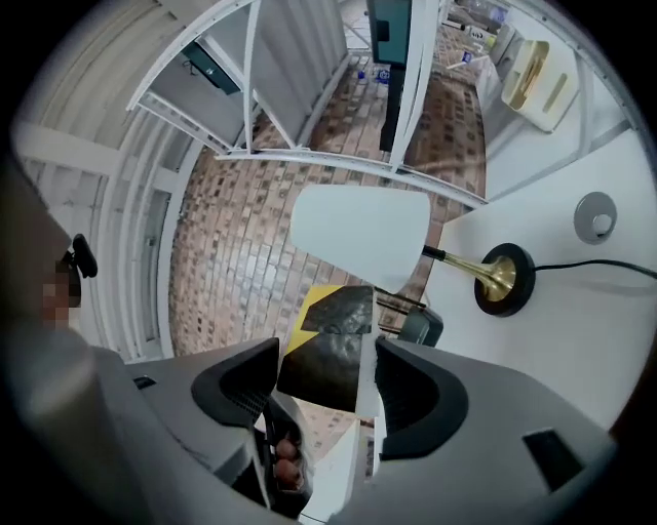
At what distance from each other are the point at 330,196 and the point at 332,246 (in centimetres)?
7.4

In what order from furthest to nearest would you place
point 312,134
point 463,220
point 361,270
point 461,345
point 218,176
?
point 218,176, point 312,134, point 463,220, point 461,345, point 361,270

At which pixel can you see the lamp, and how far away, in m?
(359, 237), 0.200 m

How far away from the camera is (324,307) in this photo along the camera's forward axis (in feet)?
0.39

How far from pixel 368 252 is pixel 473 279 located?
351 millimetres

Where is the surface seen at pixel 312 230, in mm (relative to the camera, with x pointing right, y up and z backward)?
(-24, 50, -226)

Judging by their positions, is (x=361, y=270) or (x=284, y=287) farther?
(x=284, y=287)

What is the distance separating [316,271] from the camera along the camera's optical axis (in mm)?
720

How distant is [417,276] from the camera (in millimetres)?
619

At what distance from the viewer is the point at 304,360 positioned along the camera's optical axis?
0.319 ft

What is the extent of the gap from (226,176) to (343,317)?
1191mm

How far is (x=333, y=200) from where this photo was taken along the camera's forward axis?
21.2 centimetres

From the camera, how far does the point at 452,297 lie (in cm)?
39.3

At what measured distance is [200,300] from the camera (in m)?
0.93

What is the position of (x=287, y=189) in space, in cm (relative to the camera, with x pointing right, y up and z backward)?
(-21.1, 38.8, -74.5)

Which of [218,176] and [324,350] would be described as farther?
[218,176]

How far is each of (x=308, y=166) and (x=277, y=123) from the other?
0.860 feet

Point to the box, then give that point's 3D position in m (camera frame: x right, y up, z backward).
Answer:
(334, 350), at (0.004, -0.059, -0.098)

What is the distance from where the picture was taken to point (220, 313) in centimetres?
88.3
